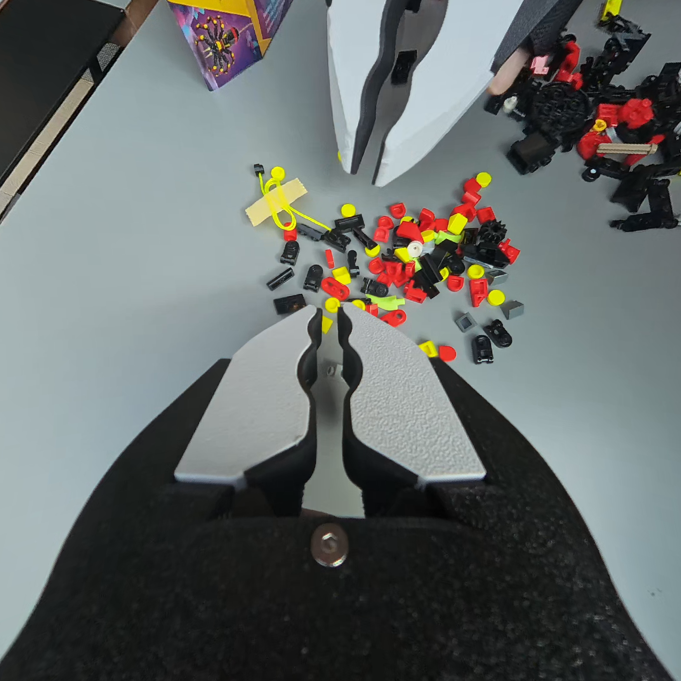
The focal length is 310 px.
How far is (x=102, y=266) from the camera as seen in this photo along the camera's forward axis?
176 mm

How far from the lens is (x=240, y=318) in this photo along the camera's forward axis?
168 mm

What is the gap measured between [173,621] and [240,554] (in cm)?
1.0

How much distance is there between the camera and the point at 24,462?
15.7 centimetres

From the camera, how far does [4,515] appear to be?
0.500 feet

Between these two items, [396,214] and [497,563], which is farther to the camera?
[396,214]

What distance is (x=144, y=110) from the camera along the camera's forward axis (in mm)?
195

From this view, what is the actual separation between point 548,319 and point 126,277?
23.1 cm

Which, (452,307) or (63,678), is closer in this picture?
(63,678)

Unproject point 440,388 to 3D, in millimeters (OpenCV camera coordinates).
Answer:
(27, 13, 85)

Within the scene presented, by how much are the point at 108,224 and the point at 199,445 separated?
0.181m

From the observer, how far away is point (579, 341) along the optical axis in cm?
16.1

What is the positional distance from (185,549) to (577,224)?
8.65 inches

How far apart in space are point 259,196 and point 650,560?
0.260 meters

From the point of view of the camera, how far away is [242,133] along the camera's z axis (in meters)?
0.190

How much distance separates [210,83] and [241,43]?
30 mm

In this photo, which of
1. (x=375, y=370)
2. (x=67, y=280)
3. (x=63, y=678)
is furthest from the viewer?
(x=67, y=280)

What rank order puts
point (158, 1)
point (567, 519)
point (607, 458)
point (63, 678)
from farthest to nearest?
point (158, 1) → point (607, 458) → point (567, 519) → point (63, 678)

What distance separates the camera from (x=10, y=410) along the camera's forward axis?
162 mm

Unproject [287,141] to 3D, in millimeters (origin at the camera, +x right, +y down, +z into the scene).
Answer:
(-33, -124, 188)

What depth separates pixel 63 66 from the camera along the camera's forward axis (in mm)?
204

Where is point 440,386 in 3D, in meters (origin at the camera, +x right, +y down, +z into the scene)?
(0.027, 0.012, 0.085)

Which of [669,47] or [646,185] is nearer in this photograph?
[646,185]
